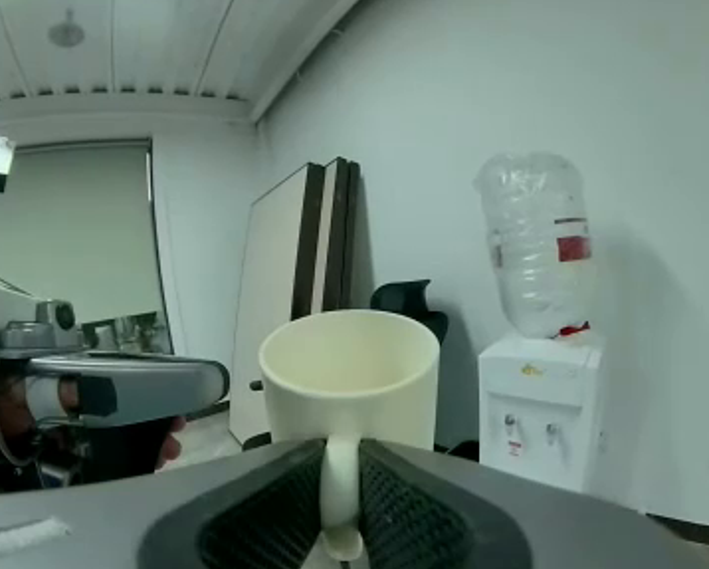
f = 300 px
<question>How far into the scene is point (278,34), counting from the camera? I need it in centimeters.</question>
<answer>177.3</answer>
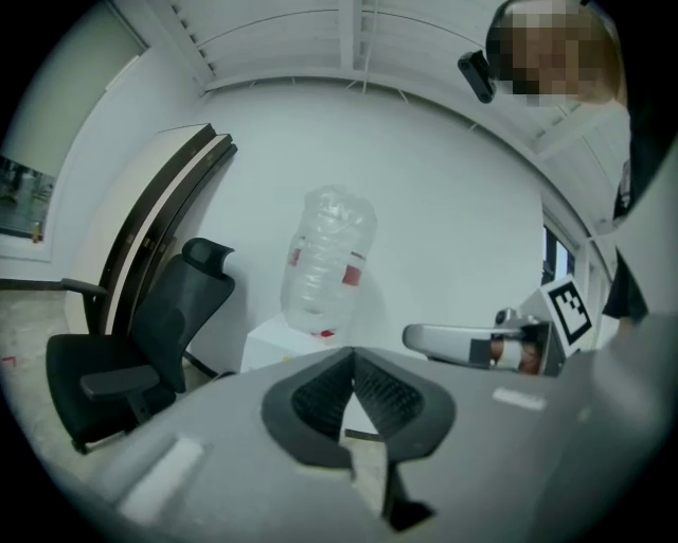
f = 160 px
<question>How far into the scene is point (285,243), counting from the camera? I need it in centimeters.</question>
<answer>87.6</answer>
